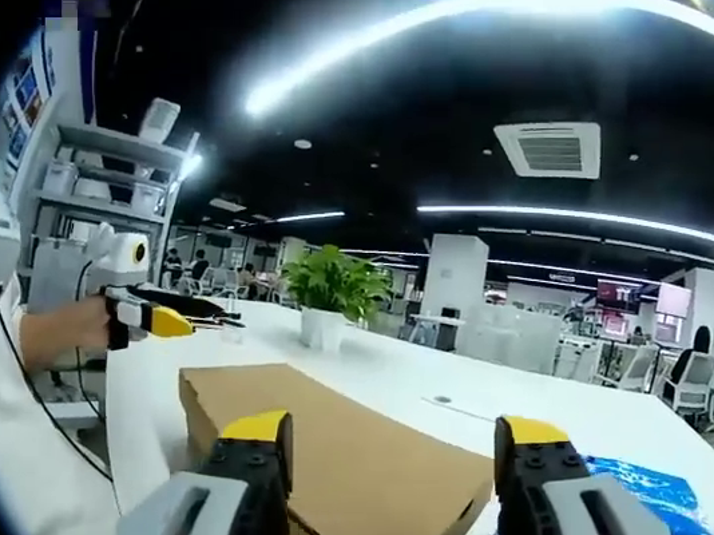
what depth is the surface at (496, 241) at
5.14 m

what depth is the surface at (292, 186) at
4.59 m

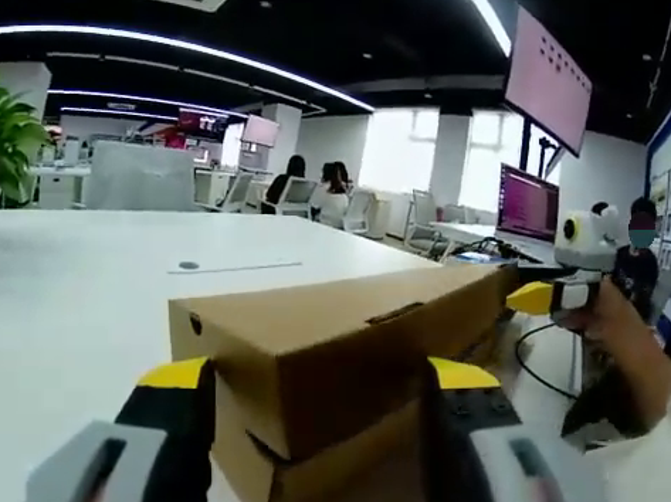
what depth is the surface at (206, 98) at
5.21 m

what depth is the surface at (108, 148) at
0.84 m

